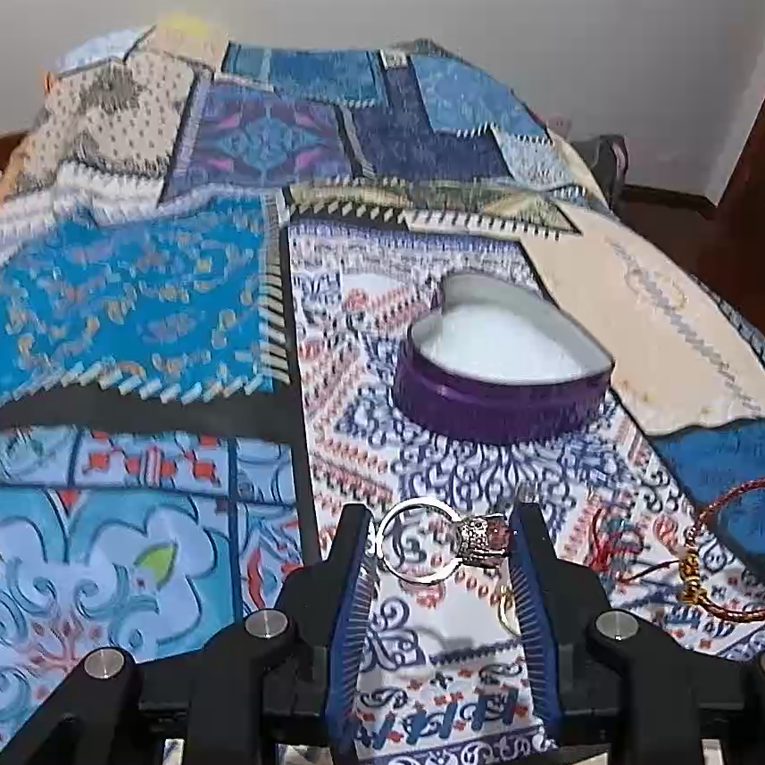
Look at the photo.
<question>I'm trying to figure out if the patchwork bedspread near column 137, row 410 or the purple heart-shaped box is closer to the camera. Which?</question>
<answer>The patchwork bedspread is nearer the lens.</answer>
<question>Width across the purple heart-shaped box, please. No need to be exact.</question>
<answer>Just about 10 centimetres.</answer>
